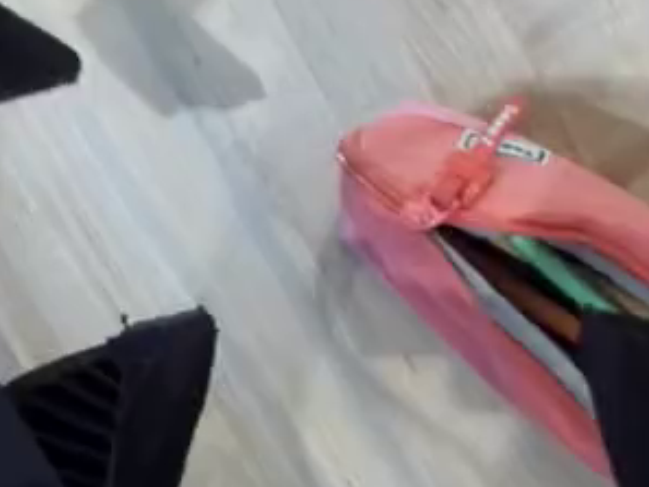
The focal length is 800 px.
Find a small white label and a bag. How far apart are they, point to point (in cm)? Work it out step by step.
Small white label: pixel (516, 147), depth ≈ 31.7 cm
Bag: pixel (510, 243), depth ≈ 29.6 cm
Offset across the image ≈ 3.9 cm
Depth offset = 31.7 - 29.6 = 2.1 cm
Total distance = √(offset across the image² + depth offset²) = √(3.9² + 2.1²) = 4.4 cm
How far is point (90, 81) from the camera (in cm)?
40.3
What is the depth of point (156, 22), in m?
0.389
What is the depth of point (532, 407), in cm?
32.3
